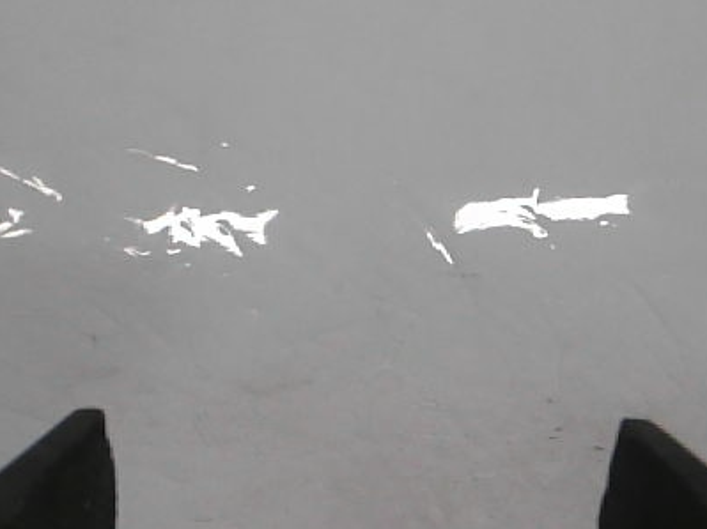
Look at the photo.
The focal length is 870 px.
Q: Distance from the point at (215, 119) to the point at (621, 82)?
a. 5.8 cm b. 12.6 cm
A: b
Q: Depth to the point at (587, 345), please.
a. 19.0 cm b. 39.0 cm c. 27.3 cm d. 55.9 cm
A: c
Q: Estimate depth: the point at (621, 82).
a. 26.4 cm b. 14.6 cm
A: a
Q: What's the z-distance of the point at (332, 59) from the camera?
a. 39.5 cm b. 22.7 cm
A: b
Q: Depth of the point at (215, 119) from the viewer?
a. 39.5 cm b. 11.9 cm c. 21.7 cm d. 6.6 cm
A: c
